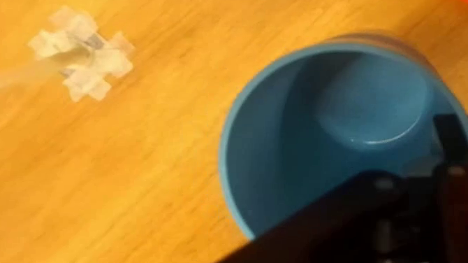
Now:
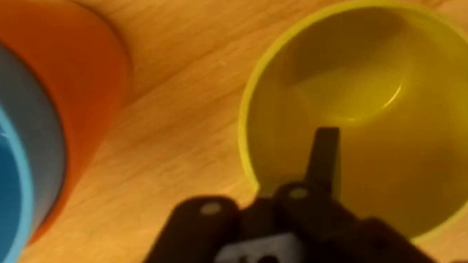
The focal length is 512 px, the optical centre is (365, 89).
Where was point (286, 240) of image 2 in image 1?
on the gripper
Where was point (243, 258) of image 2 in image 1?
on the gripper
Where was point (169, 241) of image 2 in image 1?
on the gripper
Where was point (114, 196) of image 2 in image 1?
out of view
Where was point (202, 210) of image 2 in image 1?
on the gripper
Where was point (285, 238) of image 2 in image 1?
on the gripper
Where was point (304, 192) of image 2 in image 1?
on the gripper
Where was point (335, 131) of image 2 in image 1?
on the gripper
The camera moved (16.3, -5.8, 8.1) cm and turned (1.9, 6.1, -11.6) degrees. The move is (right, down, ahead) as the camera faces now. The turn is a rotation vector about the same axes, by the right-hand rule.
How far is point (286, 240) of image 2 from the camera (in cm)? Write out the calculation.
In image 1: it moves with the camera, so can't triangulate
Depth by eye ≈ 11.3 cm
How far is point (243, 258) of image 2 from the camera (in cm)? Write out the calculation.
In image 1: it moves with the camera, so can't triangulate
Depth by eye ≈ 11.1 cm
